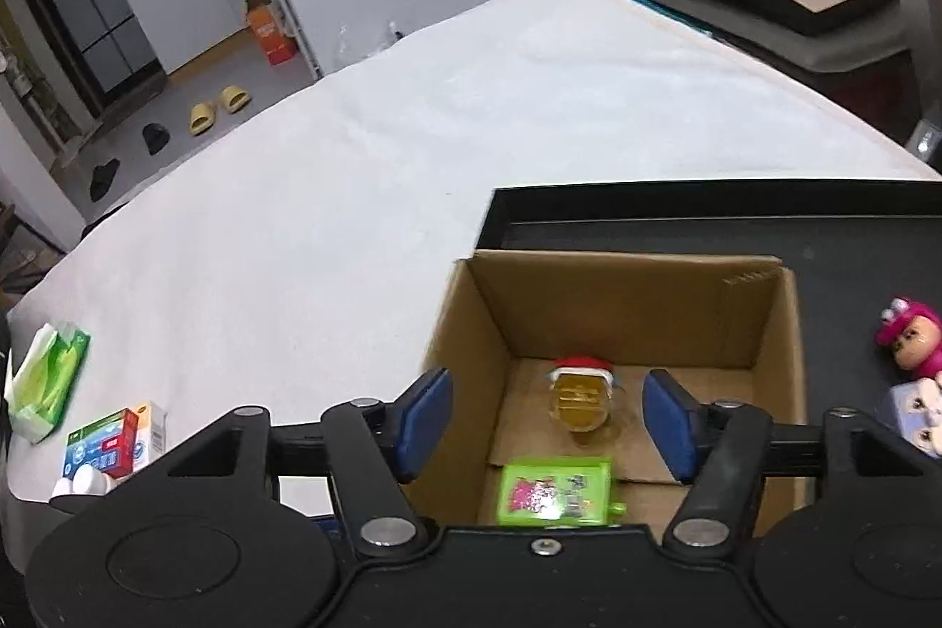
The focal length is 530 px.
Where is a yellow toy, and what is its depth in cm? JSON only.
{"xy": [584, 400], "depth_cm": 25.1}
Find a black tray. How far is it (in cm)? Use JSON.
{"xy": [888, 265], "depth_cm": 29.9}
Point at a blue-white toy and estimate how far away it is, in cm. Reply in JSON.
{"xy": [923, 414], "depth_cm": 20.7}
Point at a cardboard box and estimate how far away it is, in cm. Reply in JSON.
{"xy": [623, 315], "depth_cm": 25.3}
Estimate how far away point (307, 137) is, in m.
0.55
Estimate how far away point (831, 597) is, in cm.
4.1
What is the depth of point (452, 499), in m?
0.23
